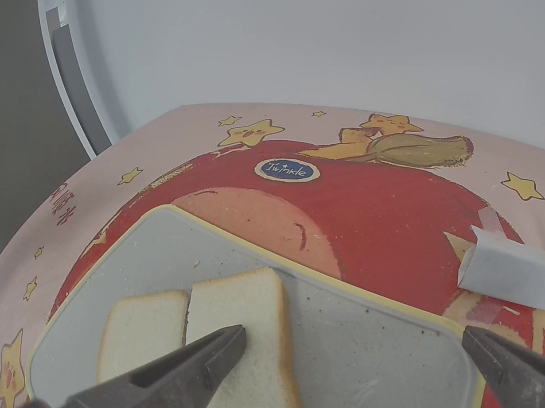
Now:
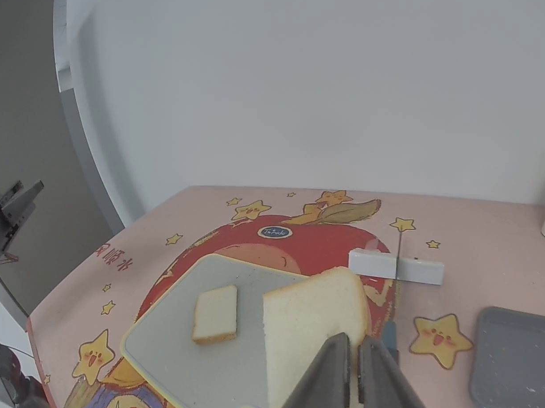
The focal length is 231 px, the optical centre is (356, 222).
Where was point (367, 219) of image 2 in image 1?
[459, 166]
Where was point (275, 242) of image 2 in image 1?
[286, 189]
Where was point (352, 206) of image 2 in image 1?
[425, 140]
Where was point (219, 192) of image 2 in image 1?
[213, 110]
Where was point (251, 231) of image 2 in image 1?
[245, 165]
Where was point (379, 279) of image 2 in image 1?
[521, 310]
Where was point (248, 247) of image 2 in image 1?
[233, 195]
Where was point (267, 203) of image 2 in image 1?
[279, 124]
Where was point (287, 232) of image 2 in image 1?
[310, 173]
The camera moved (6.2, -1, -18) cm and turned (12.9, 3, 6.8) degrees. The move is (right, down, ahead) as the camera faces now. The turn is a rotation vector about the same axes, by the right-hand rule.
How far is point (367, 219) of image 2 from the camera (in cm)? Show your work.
Match in image 1: (459, 166)
Lens distortion: too large to triangulate
Depth ~ 39.8 cm
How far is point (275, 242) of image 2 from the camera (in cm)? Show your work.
Match in image 1: (286, 189)
Lens distortion: small
Without the rotation = (286, 189) rotated by (-12.9, -3, -6.8) degrees = (272, 250)
Disparity in y = 250 - 242 = 8 px, too small to triangulate
Depth ~ 35.8 cm
